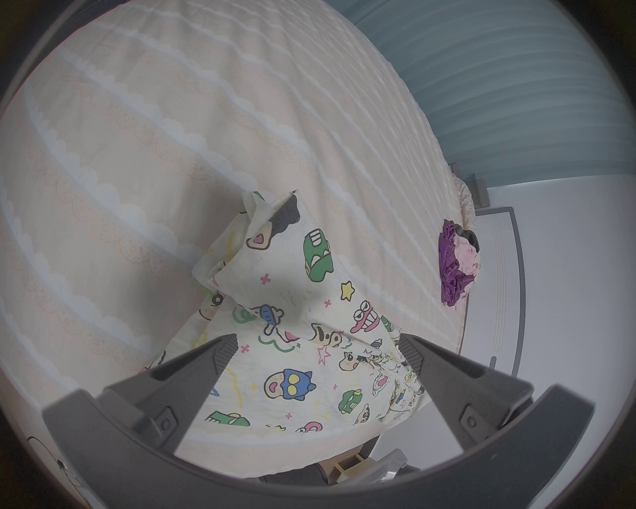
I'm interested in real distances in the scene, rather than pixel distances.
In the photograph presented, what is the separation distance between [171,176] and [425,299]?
52.9cm

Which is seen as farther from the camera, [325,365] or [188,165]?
[325,365]

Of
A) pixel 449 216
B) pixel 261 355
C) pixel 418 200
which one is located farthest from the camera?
pixel 449 216

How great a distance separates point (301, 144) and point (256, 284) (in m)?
0.162

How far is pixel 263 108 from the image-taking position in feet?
0.488

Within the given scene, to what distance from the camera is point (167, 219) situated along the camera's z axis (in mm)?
100

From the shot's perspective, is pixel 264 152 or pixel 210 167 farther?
pixel 264 152

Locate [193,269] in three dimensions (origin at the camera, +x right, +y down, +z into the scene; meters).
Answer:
(-0.092, 0.011, 0.112)

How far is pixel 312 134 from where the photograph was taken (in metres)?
0.189

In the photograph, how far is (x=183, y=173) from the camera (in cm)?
10.6

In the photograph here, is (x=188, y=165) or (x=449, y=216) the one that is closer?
(x=188, y=165)

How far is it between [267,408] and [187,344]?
10.1 cm

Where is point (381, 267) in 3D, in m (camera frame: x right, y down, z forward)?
(0.103, 0.020, 0.265)

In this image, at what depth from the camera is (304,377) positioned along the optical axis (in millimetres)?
156

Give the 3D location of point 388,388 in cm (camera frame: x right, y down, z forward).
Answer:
(13.7, 25.9, 26.4)

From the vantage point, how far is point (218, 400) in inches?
4.21

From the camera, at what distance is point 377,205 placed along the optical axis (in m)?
0.269

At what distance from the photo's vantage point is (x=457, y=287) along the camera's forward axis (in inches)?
20.16

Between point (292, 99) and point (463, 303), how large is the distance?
1426 millimetres

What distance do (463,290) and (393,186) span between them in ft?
1.891

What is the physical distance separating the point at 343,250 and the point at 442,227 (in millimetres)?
581

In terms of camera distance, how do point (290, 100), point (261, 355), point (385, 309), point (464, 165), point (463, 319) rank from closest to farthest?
1. point (261, 355)
2. point (290, 100)
3. point (385, 309)
4. point (463, 319)
5. point (464, 165)

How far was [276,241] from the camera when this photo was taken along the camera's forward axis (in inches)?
4.80
